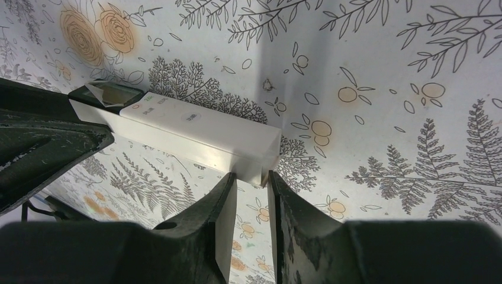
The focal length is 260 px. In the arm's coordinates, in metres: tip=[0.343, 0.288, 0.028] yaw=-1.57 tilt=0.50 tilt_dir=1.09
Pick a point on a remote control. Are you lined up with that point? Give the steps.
Remote control: at (195, 133)
Where the gripper would land: (252, 176)
Gap right in the picture ≈ -0.034 m
Gap up in the picture ≈ 0.023 m
Picture right, in the arm's axes = (cos(yaw), sin(yaw)) = (cos(-1.57), sin(-1.57)) = (0.001, -1.000)
Picture up, in the arm's axes = (-sin(yaw), cos(yaw)) = (1.000, 0.001)
Move = gap right × picture right + gap up × picture up = -0.034 × (0.001, -1.000) + 0.023 × (1.000, 0.001) = (0.023, 0.034) m
Goal = tip + move = (0.343, 0.288) + (0.023, 0.034) = (0.366, 0.322) m
Distance to move = √(0.023² + 0.034²) = 0.041 m
Lined up (within 0.02 m)? 0.041 ≥ 0.02, so no
